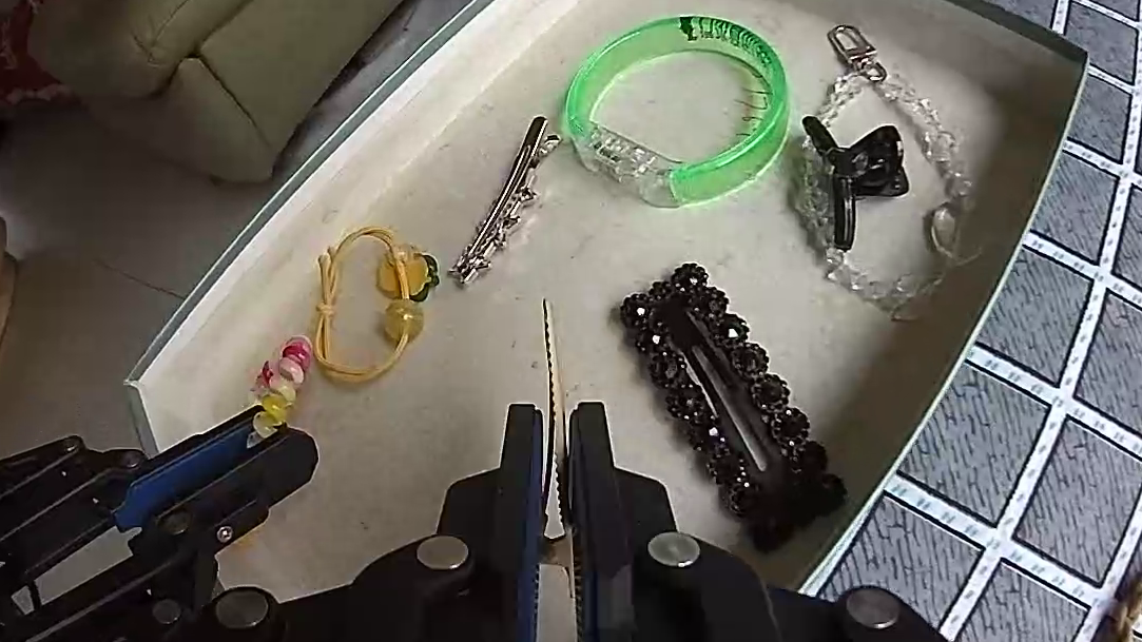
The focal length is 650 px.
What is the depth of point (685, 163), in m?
0.189
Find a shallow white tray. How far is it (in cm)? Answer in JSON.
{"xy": [422, 154], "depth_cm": 25.8}
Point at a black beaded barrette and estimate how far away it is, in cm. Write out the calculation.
Pixel: (703, 358)
Opposite edges: (684, 432), (777, 375)
Size in the image = √((777 - 684)² + (432 - 375)²) = 109 px
Physical size ≈ 2.8 cm
Distance = focal length × physical size / size in the image = 650 × 2.8 / 109 = 16.7 cm
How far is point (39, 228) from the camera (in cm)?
160.2
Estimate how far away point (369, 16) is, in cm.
106.0
